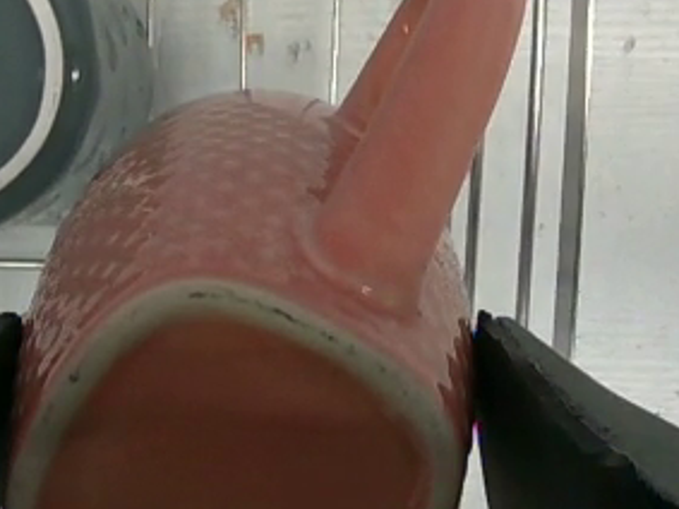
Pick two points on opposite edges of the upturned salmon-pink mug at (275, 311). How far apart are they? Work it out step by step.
Physical size ~ 6.1 cm
Edges: (38, 281), (469, 336)
Size in the image = sqrt((469 - 38)**2 + (336 - 281)**2) = 434 px
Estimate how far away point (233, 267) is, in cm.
10.8
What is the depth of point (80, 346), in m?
0.110
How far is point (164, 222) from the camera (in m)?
0.121
